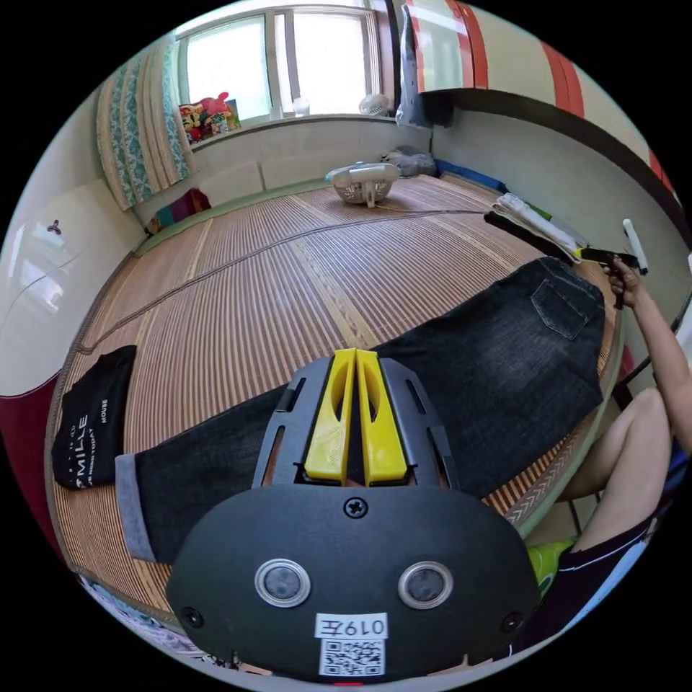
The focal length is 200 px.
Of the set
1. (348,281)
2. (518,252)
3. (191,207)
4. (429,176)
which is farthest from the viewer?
(429,176)

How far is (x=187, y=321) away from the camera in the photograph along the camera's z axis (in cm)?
48.2

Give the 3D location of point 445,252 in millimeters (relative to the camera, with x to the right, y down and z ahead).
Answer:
(323, -328, 600)

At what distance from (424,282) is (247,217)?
1171 millimetres

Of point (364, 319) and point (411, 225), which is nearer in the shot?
point (364, 319)

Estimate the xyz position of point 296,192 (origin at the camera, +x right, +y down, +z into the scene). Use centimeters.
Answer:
(-43.1, -124.9, 130.5)

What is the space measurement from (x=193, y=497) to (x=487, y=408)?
529 mm

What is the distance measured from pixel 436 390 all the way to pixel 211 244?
117.7 cm

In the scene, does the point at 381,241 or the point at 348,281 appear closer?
the point at 348,281

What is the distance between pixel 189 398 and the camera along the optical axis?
0.339 meters

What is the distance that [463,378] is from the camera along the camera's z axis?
33.4 centimetres

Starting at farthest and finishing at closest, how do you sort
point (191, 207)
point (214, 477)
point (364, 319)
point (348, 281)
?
point (191, 207)
point (348, 281)
point (364, 319)
point (214, 477)

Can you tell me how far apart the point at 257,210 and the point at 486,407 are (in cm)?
156.7

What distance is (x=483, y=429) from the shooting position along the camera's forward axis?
0.926ft

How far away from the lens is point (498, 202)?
727 millimetres

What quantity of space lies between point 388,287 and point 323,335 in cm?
21.2

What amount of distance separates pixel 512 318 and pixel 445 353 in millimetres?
250

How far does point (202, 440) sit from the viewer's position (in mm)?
272

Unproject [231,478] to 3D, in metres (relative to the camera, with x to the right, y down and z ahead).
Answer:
(-0.185, 0.199, 0.244)

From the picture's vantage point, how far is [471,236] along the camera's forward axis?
688 mm

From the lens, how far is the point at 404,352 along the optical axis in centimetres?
36.1

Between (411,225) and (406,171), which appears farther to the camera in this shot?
(406,171)

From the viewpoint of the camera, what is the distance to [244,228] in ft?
2.880
